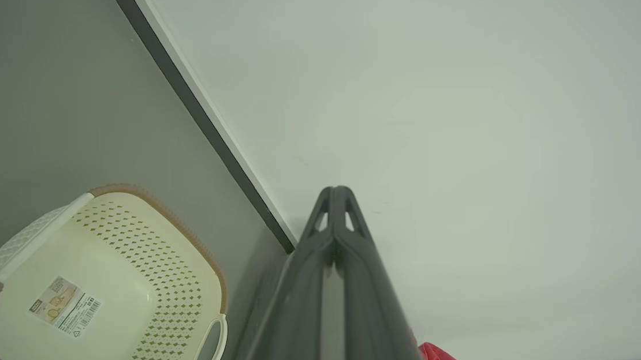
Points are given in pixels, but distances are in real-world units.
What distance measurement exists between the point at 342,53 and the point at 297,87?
0.381ft

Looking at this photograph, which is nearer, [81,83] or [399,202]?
[81,83]

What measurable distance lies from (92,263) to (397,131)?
23.91 inches

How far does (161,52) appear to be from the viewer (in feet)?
1.922

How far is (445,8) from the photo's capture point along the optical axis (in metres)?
0.481

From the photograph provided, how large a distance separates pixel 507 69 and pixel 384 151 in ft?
0.939

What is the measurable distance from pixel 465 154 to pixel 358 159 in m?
0.239

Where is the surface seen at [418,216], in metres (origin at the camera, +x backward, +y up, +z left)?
(-0.684, -0.090, -0.247)

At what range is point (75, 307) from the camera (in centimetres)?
39.7

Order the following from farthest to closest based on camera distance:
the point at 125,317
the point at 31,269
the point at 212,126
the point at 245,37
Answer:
the point at 212,126
the point at 245,37
the point at 125,317
the point at 31,269

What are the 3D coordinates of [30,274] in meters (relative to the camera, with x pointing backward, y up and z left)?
(-0.359, -0.126, 0.386)

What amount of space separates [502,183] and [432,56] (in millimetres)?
313

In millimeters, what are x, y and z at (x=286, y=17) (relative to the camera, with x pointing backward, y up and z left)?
(-518, 301, 62)

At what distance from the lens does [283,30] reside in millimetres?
531

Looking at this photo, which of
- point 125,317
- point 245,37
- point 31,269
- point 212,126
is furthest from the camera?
point 212,126

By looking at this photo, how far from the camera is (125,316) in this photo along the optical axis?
45.6cm

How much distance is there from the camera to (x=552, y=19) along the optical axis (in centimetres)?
45.6

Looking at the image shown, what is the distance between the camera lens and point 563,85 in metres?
0.469

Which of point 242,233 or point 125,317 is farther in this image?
point 242,233

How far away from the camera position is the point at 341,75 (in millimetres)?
567

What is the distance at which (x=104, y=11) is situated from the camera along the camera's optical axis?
532 millimetres

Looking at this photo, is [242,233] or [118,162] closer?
[118,162]

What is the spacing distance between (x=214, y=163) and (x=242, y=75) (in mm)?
261
